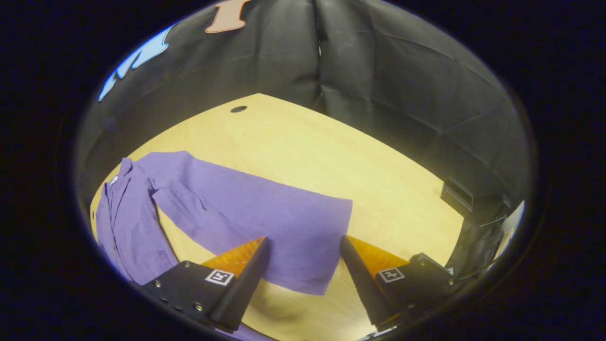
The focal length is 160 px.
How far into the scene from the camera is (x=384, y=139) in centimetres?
48.4

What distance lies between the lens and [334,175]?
18.8 centimetres

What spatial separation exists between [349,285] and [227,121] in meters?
0.391

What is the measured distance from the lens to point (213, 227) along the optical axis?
136 mm

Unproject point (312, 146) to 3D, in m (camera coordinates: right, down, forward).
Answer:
(0.014, -0.048, 0.229)

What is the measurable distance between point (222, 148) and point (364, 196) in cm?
23.3

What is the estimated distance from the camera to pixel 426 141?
1.241ft

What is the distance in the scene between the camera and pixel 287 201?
163 mm

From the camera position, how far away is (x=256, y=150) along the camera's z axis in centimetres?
22.3

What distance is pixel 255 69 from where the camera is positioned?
416 mm

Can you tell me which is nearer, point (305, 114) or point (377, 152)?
point (377, 152)

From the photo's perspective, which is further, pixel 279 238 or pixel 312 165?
pixel 312 165

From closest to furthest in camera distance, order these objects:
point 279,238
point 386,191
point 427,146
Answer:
point 279,238, point 386,191, point 427,146

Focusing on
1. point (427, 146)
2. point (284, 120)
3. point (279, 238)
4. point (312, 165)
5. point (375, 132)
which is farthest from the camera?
point (375, 132)

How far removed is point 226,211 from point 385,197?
18.8 centimetres

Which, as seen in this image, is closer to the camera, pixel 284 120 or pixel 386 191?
pixel 386 191

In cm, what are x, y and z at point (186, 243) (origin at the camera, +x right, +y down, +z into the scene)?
(-13.1, 8.8, 11.4)

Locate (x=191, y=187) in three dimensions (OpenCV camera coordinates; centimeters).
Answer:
(-16.0, 2.1, 17.3)

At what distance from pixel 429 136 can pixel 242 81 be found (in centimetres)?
69.9

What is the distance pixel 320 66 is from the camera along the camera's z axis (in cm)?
44.3

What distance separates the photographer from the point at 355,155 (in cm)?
21.6

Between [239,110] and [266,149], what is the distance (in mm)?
231

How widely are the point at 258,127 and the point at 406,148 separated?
48.3cm
